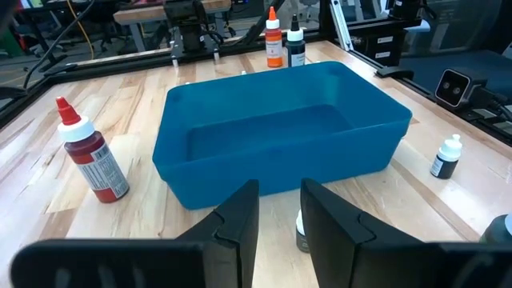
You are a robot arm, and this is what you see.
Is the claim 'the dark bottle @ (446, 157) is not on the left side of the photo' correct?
yes

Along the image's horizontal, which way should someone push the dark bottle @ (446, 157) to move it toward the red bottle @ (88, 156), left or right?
left

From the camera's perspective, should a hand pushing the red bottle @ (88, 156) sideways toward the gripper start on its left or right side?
left

